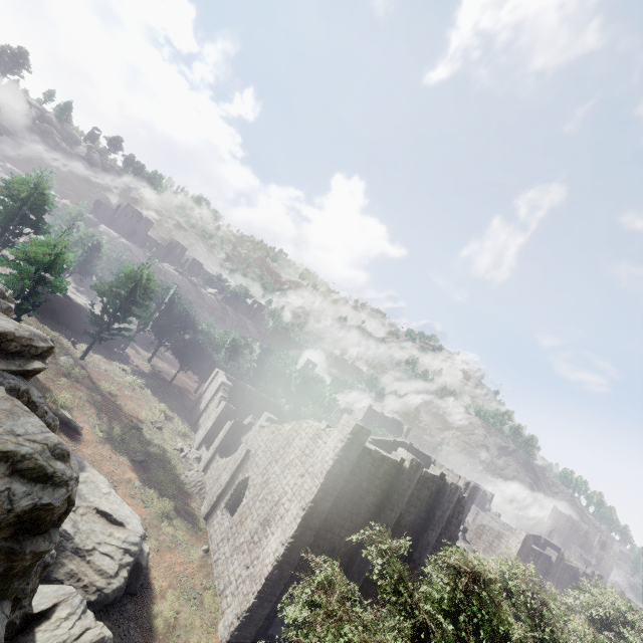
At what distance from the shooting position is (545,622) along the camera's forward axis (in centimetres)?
1251

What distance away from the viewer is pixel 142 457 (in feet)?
81.7

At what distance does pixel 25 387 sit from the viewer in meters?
7.65

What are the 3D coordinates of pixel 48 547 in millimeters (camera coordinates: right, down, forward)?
(-4978, 4116, 5867)

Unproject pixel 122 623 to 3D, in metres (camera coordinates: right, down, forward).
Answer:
(-8.45, 12.79, 13.62)

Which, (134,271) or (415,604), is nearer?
(415,604)

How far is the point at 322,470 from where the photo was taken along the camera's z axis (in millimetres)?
17234

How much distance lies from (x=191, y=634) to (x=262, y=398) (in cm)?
3119

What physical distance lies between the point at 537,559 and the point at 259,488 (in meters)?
35.2

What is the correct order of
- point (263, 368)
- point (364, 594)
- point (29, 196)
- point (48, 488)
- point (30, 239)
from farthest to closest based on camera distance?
point (263, 368), point (29, 196), point (30, 239), point (364, 594), point (48, 488)

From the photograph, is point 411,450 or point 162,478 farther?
point 411,450

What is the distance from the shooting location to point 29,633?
31.7 ft

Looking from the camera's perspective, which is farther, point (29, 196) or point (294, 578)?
point (29, 196)

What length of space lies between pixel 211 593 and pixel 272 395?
42678 mm

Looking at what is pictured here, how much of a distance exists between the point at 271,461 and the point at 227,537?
213 inches

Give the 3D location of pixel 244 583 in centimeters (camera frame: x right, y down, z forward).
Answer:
(-409, 1393, 1711)

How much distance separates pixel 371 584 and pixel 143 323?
1693 inches

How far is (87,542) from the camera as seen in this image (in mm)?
13836

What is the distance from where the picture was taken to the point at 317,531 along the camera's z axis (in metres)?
17.6

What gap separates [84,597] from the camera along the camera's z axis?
40.7 ft

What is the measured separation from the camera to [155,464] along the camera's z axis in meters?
25.9

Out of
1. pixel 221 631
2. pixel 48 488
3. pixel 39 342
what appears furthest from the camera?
pixel 221 631

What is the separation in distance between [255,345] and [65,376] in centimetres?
3361
